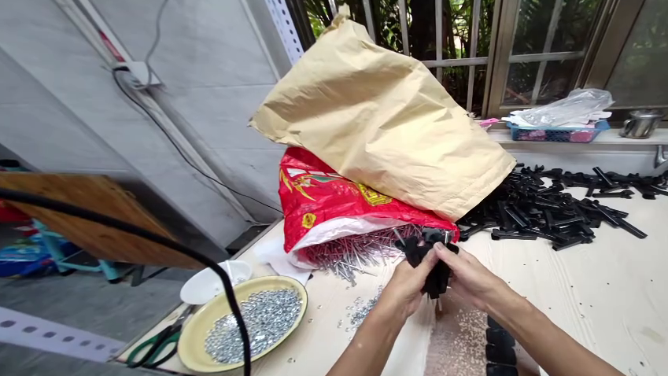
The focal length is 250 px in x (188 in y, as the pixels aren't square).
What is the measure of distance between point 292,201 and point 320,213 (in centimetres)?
13.5

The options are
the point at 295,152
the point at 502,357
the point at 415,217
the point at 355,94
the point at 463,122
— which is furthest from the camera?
the point at 295,152

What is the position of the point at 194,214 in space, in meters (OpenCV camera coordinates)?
(-0.632, 0.176, 1.470)

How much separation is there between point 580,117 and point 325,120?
725 mm

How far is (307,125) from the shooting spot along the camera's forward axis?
29.34 inches

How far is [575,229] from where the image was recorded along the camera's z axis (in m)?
0.423

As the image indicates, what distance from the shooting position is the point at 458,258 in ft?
0.950

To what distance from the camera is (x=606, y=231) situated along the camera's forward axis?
420 millimetres

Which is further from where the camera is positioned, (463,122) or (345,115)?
(345,115)

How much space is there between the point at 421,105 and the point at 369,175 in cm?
26.4

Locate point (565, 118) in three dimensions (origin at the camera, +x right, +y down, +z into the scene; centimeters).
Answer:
(64.3, -27.3, 56.2)

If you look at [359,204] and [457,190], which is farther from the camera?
[359,204]

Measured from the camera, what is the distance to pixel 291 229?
0.608 metres

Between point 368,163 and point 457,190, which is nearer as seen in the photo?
point 457,190

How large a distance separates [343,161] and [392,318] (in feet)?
1.909

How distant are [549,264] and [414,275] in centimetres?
34.4

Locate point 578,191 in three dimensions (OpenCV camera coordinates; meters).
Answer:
(0.713, 0.008, 0.563)

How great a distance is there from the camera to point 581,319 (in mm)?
291

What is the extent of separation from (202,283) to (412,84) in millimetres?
716

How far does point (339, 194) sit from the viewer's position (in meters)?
0.658

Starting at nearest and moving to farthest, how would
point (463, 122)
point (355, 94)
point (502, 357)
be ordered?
point (502, 357)
point (463, 122)
point (355, 94)

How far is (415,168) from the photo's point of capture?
553 mm

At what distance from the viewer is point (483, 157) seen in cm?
54.4
